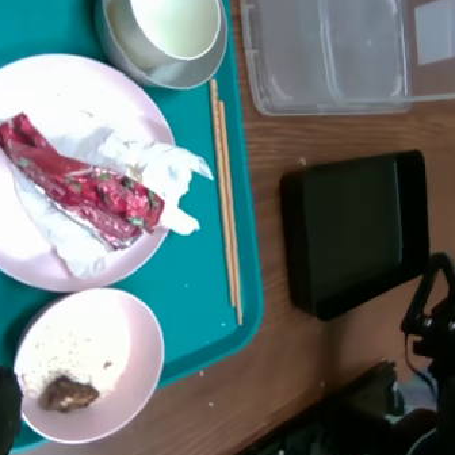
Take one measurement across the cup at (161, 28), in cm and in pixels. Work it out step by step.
Physical size ≈ 8.0 cm
Edges: (113, 28), (220, 28)
Size in the image = 220 − 113 = 107 px
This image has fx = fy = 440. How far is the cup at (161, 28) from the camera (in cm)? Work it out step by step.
Depth = focal length × physical size ÷ size in the image = 440 × 8.0 ÷ 107 = 32.9 cm
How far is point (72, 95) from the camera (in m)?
0.35
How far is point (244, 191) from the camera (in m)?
0.47
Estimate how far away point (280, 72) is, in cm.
50.1
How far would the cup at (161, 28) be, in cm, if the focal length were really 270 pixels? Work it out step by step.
Depth = focal length × physical size ÷ size in the image = 270 × 8.0 ÷ 107 = 20.2 cm
